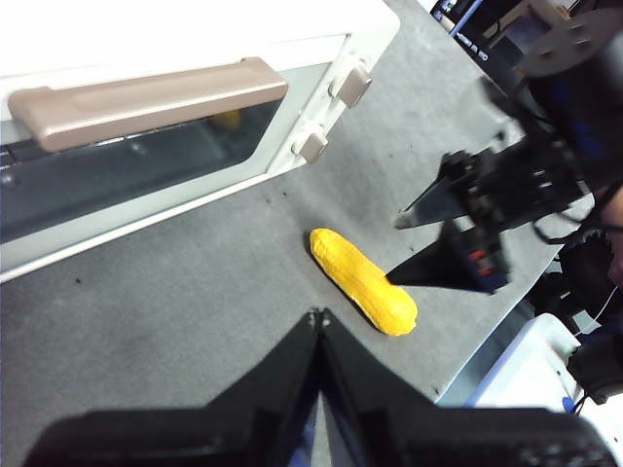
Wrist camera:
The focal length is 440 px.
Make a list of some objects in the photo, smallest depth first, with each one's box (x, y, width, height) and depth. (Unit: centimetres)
- white toaster oven: [0, 0, 399, 281], 18.4 cm
- yellow squash: [310, 229, 108, 107], 41.4 cm

